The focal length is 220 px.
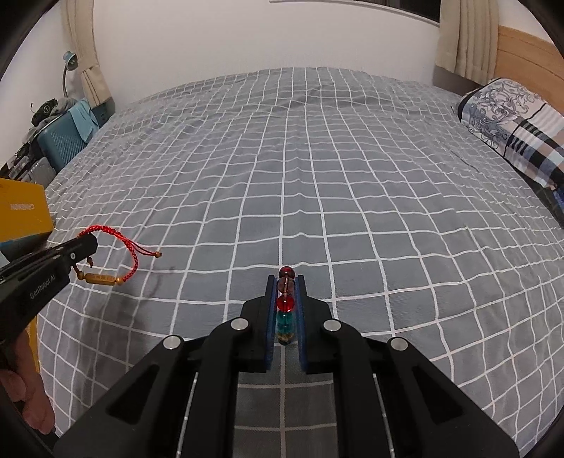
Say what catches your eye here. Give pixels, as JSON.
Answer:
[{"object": "gold tube bead", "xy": [100, 279]}]

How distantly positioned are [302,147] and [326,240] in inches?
9.58

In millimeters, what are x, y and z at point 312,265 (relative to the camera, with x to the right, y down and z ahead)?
(23, 34, 204)

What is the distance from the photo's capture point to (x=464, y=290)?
162 millimetres

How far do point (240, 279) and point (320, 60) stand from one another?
97.4 centimetres

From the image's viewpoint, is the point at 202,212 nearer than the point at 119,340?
No

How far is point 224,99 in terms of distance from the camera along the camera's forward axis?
2.130 feet

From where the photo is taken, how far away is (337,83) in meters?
0.632

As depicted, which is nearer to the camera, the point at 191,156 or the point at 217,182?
the point at 217,182

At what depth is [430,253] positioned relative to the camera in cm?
20.0

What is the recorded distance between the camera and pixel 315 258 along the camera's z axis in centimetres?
21.0

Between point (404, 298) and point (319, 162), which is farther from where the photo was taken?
point (319, 162)

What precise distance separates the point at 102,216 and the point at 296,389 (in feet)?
1.297

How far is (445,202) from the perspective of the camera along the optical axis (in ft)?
0.840

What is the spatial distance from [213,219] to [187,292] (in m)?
0.102

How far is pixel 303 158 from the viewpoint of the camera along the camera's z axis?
1.195 ft

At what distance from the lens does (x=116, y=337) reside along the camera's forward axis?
5.76 inches

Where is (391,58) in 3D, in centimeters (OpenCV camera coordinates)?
(47.3, -78.6, 67.9)
